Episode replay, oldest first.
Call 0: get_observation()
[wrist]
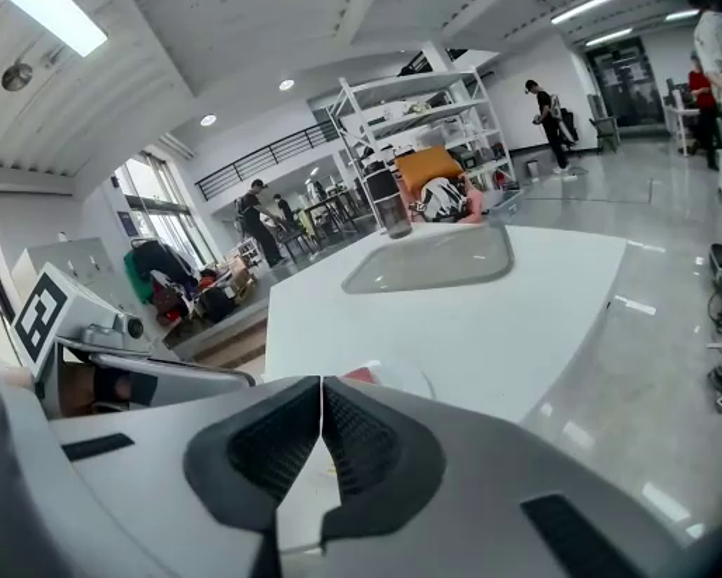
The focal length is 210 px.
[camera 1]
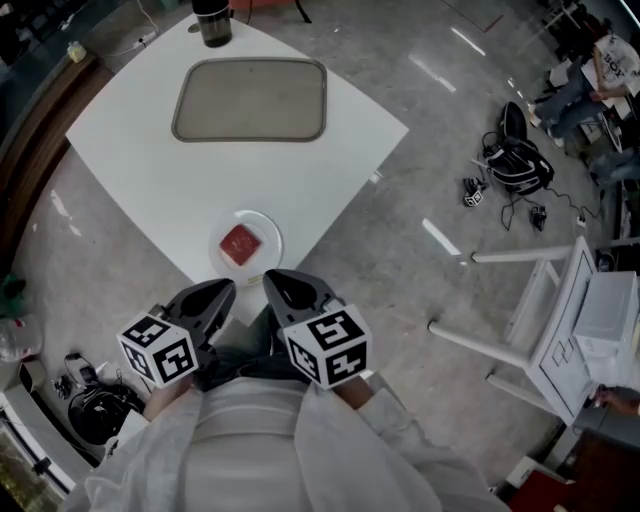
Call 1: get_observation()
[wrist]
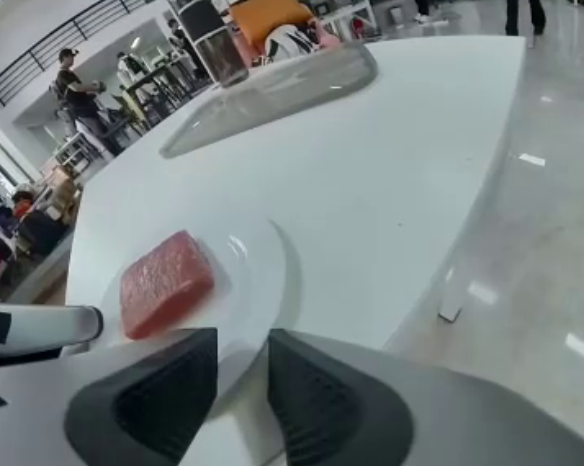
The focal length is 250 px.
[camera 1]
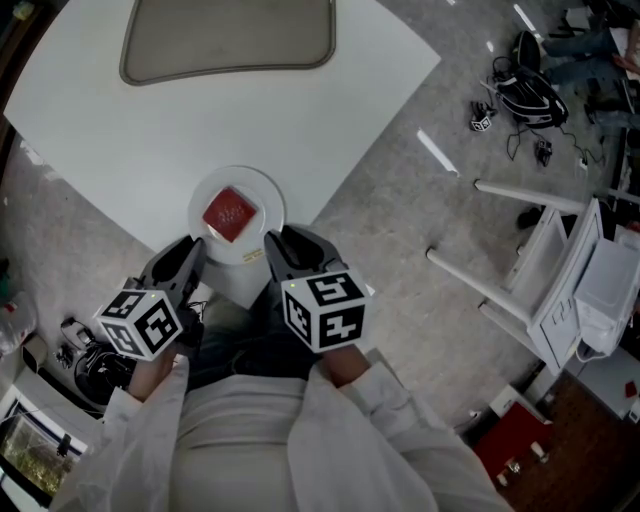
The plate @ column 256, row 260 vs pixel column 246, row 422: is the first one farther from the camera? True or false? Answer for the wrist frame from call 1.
true
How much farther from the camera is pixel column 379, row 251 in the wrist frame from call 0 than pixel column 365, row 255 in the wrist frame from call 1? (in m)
0.52 m
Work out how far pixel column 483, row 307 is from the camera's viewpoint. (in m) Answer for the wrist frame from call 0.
0.29 m
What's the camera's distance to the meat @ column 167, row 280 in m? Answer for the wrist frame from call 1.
0.14 m
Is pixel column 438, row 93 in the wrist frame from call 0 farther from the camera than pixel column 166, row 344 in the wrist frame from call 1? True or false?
true
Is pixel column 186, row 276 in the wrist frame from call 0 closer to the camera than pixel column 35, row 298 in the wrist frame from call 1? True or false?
false
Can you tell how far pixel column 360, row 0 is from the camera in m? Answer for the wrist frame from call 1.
2.19 m
